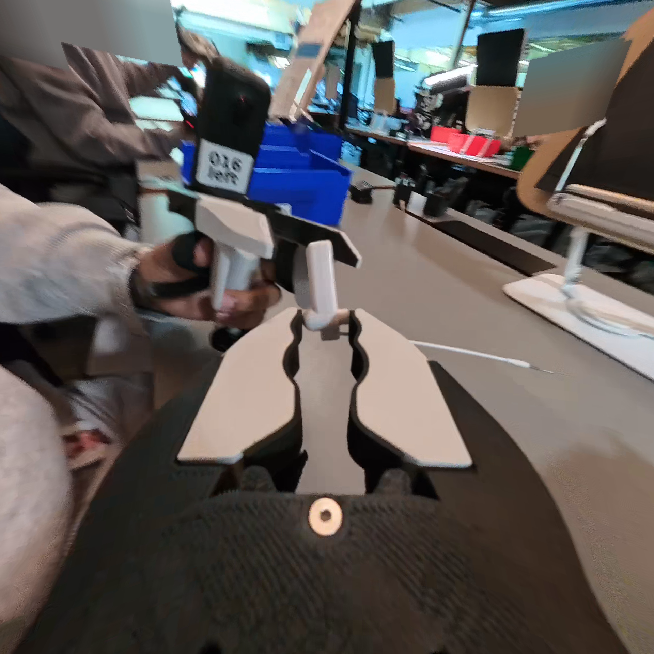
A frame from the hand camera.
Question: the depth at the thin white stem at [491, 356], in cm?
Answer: 31.0 centimeters

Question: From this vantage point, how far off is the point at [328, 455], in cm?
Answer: 20.7 centimeters

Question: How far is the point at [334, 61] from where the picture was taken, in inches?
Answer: 191.9 inches

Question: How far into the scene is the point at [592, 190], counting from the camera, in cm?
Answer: 31.2 centimeters

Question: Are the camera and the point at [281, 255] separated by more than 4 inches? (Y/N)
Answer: Y

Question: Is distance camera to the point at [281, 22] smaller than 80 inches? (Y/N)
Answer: N

